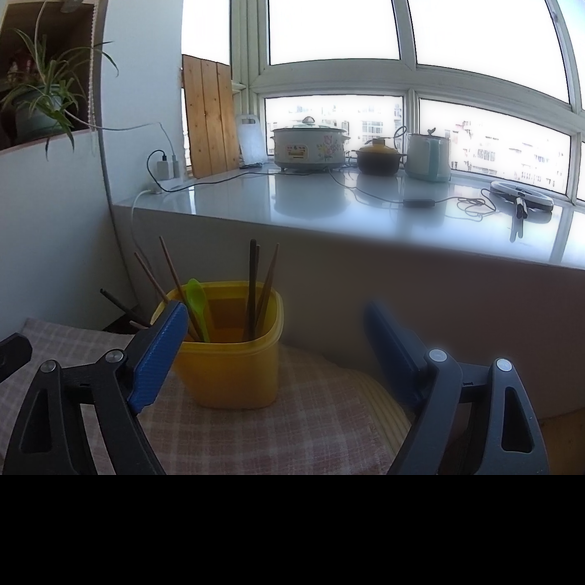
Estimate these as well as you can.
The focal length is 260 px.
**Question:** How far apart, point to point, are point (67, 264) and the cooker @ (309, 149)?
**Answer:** Roughly 30.3 inches.

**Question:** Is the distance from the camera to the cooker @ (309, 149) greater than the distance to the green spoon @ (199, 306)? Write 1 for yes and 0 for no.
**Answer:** 1

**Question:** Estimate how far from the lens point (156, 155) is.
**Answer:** Roughly 25.2 inches.

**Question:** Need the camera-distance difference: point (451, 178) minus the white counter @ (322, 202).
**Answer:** Roughly 13.3 inches.

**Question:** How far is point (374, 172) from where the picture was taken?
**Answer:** Roughly 32.1 inches.

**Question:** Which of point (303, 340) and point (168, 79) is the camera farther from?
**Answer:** Point (168, 79).

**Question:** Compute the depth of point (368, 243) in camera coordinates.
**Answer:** Roughly 13.2 inches.

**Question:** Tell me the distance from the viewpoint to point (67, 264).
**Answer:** Roughly 17.4 inches.

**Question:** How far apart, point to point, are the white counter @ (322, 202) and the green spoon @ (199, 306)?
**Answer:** Roughly 11.9 inches.

